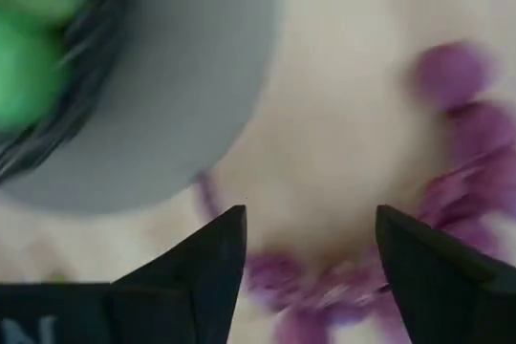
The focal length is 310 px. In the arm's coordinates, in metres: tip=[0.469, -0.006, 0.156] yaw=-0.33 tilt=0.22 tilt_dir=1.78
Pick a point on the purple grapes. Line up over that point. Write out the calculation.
Purple grapes: pixel (469, 182)
Spot straight below the gripper: (312, 161)
Error right in the picture ≈ 0.103 m
Error up in the picture ≈ -0.004 m
Picture right, in the arm's axes = (cos(yaw), sin(yaw)) = (cos(-0.33), sin(-0.33)) = (0.946, -0.324)
Picture up, in the arm's axes = (-sin(yaw), cos(yaw)) = (0.324, 0.946)
Move = error right × picture right + error up × picture up = 0.103 × (0.946, -0.324) + (-0.004) × (0.324, 0.946) = (0.096, -0.037) m
Target = tip + move = (0.469, -0.006) + (0.096, -0.037) = (0.565, -0.043) m
Length of the move = √(0.096² + (-0.037)²) = 0.103 m
Already lined up (within 0.02 m)? 0.103 ≥ 0.02, so no
